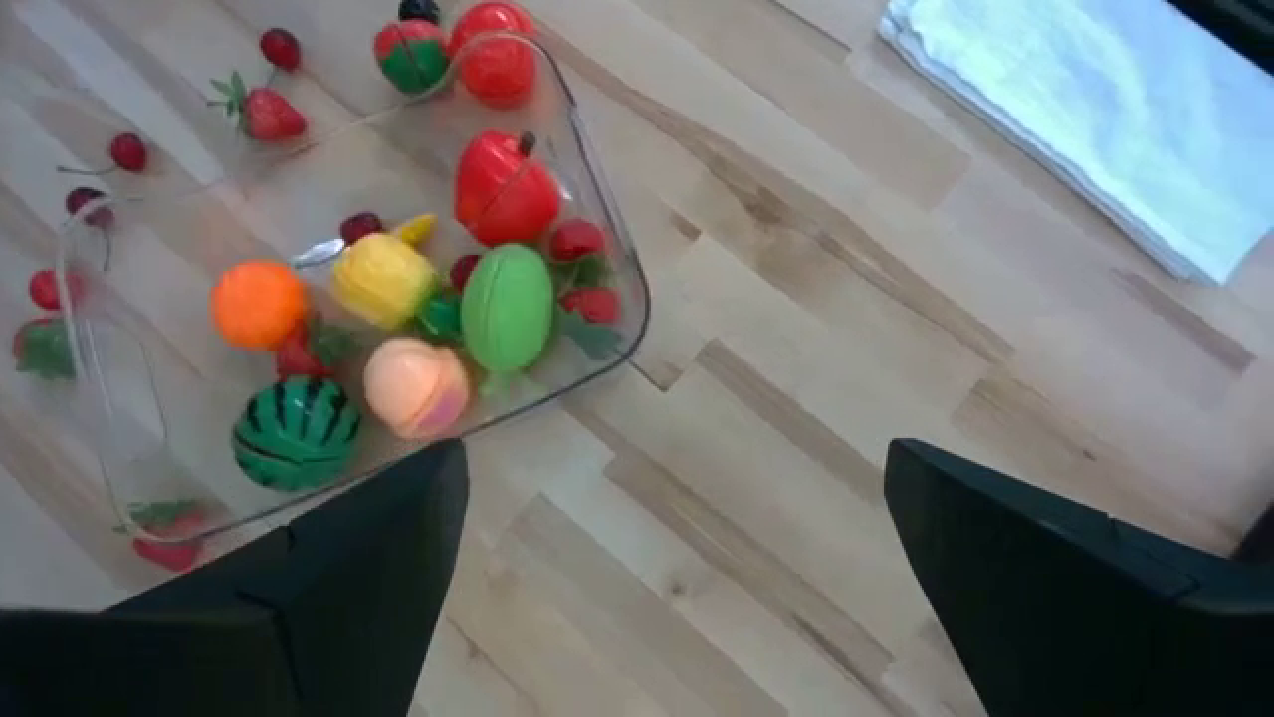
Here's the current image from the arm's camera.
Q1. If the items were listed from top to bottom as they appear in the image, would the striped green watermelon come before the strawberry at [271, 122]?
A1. no

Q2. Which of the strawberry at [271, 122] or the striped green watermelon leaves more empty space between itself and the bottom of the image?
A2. the strawberry

